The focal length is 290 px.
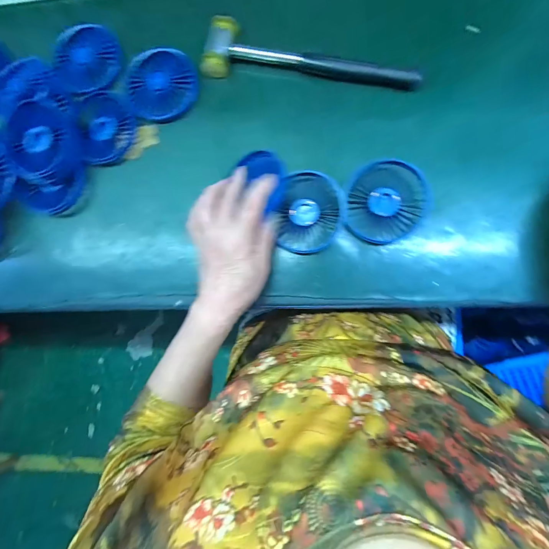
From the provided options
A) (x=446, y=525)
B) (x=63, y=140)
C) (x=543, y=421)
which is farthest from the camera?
(x=63, y=140)

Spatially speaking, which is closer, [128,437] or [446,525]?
[446,525]

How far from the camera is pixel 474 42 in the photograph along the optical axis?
315 mm

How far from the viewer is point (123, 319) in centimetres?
111.8

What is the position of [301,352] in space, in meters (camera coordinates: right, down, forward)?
(0.025, 0.071, 0.264)

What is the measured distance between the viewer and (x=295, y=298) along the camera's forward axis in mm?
345

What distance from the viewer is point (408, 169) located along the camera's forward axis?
0.308m

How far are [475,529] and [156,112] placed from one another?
0.455 meters

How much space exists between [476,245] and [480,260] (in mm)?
16

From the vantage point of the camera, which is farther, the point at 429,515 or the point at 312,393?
the point at 312,393

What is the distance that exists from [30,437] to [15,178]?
42.81 inches

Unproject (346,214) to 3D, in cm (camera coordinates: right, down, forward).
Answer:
(8.0, -6.7, 32.2)

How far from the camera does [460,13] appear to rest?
1.047 feet

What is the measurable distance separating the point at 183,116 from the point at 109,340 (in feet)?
3.308

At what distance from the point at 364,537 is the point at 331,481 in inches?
1.13

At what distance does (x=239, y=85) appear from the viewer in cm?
35.2

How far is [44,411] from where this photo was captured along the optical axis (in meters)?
1.021

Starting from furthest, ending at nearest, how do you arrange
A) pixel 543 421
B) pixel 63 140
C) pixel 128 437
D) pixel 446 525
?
pixel 63 140 → pixel 128 437 → pixel 543 421 → pixel 446 525

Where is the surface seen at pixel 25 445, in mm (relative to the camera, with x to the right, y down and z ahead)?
(-870, 598, 1014)

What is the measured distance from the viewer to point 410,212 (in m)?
0.316

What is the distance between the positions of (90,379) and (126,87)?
3.482 ft

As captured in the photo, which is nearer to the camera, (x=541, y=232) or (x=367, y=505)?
(x=367, y=505)

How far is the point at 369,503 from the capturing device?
0.496ft
